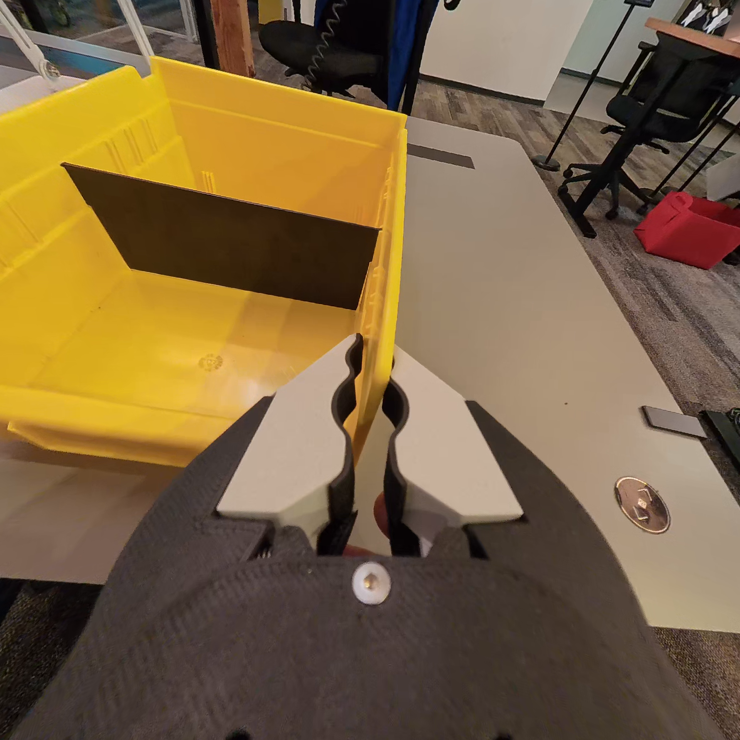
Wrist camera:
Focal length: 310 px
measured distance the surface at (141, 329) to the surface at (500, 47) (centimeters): 487.8
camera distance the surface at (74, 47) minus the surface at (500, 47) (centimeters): -280.3
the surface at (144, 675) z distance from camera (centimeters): 4.0
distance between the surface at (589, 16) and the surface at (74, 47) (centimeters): 538.4
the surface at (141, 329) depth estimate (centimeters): 21.5
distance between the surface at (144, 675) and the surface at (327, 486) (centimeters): 3.7
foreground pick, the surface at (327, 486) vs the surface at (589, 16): surface at (327, 486)
